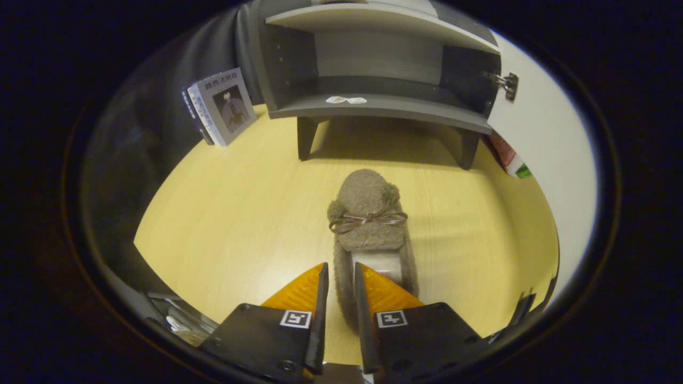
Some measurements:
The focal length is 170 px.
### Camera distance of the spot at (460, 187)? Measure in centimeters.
27.7 cm

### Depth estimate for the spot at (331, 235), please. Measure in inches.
9.4 in

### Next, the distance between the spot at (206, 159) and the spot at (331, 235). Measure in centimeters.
44.4 cm

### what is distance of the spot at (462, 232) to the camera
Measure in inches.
8.9 in

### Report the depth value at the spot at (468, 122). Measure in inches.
7.3 in

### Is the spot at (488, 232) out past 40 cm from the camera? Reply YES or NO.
NO

